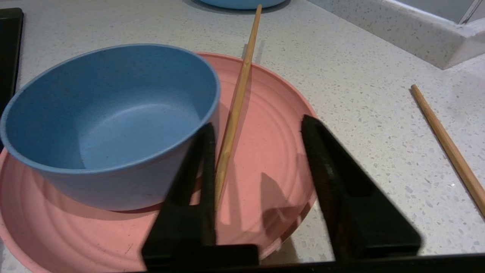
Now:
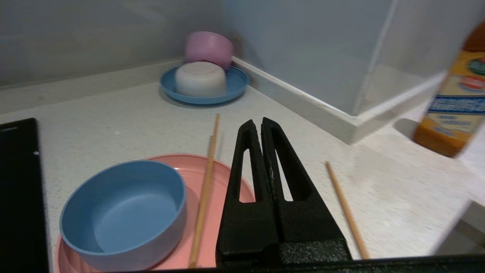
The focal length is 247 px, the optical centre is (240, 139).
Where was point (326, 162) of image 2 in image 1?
[411, 86]
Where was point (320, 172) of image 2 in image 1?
[403, 98]
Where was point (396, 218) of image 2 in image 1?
out of view
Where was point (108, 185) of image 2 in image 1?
[91, 75]
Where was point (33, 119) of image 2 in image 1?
[19, 9]
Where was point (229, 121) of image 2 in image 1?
[269, 29]
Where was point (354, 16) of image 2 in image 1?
out of view
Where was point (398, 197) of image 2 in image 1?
out of view
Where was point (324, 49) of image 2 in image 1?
out of view
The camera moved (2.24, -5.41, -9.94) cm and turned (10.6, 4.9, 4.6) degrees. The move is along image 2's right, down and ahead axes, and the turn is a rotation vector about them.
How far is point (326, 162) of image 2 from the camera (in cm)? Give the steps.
Match in image 1: (411, 86)
Lens distortion: small
With the camera's turn undone = (411, 86) rotated by (-10.6, -4.9, -4.6) degrees = (375, 122)
Shift in x = 375 - 326 = 49 px
Pixels from centre = 375 - 240 = 135 px
Depth = (focal length · move right - pixels from centre · move ahead) / shift = (247 · 2.24 - 135 · (-9.94)) / 49 = (553.28 - (-1341.9)) / 49 = 1895.18 / 49 = 38.7 cm
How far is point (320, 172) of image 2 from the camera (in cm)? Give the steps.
Match in image 1: (403, 98)
Lens distortion: small
With the camera's turn undone = (403, 98) rotated by (-10.6, -4.9, -4.6) degrees = (370, 134)
Shift in x = 370 - 320 = 50 px
Pixels from centre = 370 - 240 = 130 px
Depth = (focal length · move right - pixels from centre · move ahead) / shift = (247 · 2.24 - 130 · (-9.94)) / 50 = (553.28 - (-1292.2)) / 50 = 1845.48 / 50 = 36.9 cm
